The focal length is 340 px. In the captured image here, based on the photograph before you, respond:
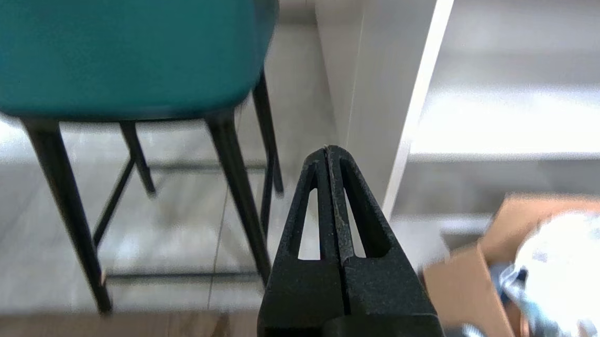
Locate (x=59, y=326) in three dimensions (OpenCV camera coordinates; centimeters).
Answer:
(-55.3, 36.5, 76.9)

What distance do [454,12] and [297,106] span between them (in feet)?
2.707

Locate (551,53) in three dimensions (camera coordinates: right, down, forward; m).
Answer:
(0.565, -0.260, 0.753)

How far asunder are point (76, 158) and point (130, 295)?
0.630 metres

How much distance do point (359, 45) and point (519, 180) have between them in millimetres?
607

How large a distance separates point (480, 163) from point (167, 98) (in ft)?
3.051

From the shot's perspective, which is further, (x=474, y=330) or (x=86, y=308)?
(x=86, y=308)

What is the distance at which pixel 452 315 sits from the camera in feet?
2.045

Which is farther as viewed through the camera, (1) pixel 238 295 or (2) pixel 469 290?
(1) pixel 238 295

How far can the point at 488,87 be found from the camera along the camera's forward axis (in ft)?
2.110

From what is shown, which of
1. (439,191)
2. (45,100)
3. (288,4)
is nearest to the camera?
(45,100)

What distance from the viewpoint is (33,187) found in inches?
42.77

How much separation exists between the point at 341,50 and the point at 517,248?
715 millimetres

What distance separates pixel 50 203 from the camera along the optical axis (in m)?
1.038

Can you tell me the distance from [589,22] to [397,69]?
56.8cm

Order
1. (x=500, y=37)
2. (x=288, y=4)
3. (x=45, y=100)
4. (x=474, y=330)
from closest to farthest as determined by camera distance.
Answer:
(x=45, y=100)
(x=474, y=330)
(x=500, y=37)
(x=288, y=4)

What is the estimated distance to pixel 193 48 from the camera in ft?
1.162

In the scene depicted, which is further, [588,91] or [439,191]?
[439,191]

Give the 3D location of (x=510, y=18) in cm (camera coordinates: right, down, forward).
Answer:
(44.9, -32.2, 71.6)

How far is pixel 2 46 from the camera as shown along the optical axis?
332 millimetres

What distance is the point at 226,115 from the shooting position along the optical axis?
45.8cm

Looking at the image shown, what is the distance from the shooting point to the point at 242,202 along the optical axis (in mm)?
588

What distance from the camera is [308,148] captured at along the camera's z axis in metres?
1.260
